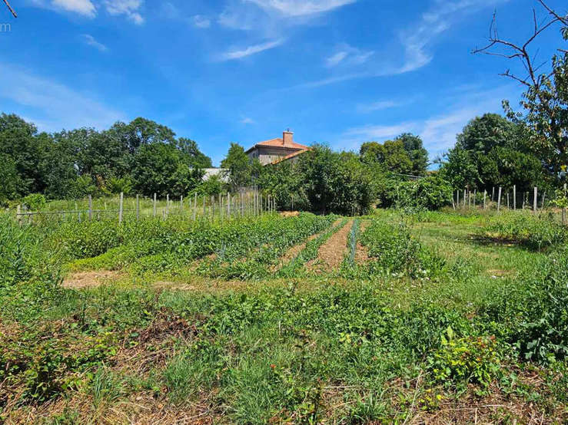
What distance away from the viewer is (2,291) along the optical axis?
225 inches

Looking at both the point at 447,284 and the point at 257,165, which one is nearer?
the point at 447,284

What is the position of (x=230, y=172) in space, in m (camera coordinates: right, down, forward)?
(-5.36, -4.27, 40.46)

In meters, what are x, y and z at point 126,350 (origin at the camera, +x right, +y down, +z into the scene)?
(-1.48, 1.34, 3.82)

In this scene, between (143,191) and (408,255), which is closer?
(408,255)

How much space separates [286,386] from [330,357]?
0.57m

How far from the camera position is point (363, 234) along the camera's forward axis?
1305 centimetres

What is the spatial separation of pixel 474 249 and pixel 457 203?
18545 mm

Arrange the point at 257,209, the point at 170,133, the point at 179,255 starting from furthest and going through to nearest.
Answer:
the point at 170,133
the point at 257,209
the point at 179,255

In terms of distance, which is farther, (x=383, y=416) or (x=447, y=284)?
(x=447, y=284)

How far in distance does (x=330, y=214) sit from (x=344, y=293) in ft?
71.0

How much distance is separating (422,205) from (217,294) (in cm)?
535

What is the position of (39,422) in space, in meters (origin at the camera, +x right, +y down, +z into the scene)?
(-1.63, 1.44, 2.79)

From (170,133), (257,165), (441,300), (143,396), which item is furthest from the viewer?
(170,133)

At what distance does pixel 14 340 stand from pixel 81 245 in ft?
23.2

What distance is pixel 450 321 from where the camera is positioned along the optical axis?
3.55 m

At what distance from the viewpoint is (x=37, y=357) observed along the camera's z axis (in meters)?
3.22

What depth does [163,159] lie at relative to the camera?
40.9m

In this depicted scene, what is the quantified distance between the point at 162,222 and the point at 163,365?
10770 millimetres

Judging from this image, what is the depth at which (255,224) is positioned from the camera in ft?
52.2

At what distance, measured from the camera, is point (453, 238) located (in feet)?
39.4

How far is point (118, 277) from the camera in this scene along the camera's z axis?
24.9ft

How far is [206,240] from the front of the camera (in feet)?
34.2
